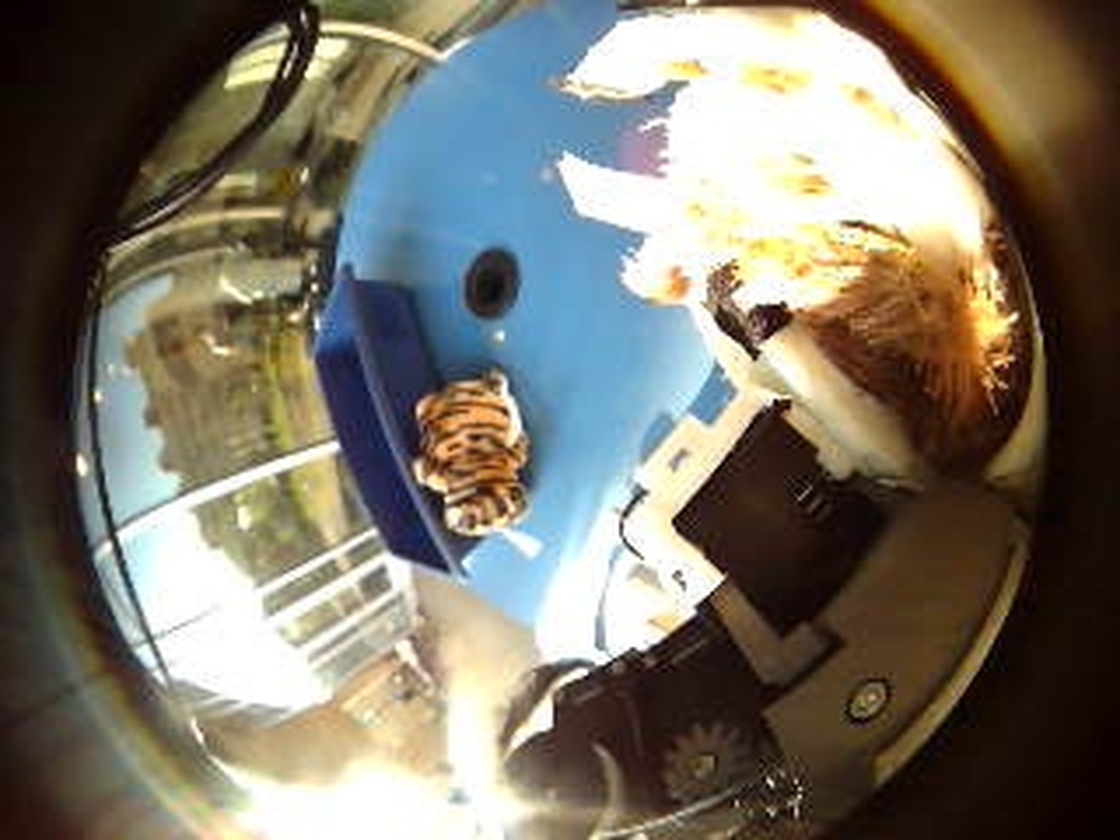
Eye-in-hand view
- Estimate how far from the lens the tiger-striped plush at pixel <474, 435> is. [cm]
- Approximately 23.2 cm.
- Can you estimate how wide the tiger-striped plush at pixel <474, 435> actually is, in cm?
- 10.2 cm wide.
